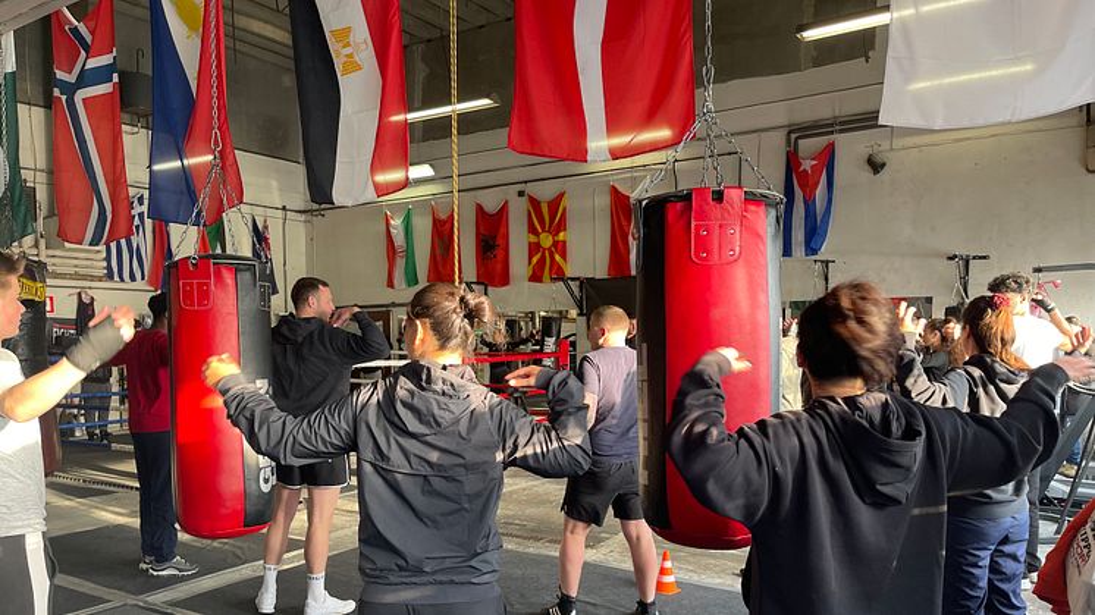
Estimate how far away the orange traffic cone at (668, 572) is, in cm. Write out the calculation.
Opposite edges: (663, 551), (675, 594)
Real span ≈ 23.6 cm
Span in the image = √((675 − 663)² + (594 − 551)²) = 45 px
Focal length ≈ 770 px
Distance from the camera = focal length × real span / span in the image = 770 × 23.6 / 45 = 403.8 cm
